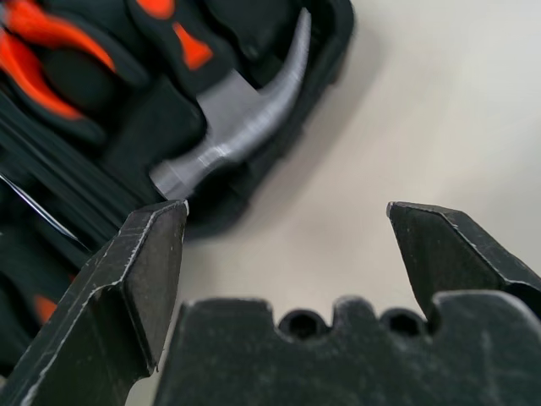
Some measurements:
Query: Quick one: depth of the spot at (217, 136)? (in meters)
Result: 0.155 m.
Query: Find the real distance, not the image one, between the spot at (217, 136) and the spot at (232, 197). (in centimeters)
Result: 2.9 cm.
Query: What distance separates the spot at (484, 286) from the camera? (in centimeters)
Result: 6.2 cm.
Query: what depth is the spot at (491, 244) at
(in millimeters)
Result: 66 mm.
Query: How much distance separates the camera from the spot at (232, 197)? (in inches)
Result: 6.3 in.
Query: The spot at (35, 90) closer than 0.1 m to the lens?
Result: No.
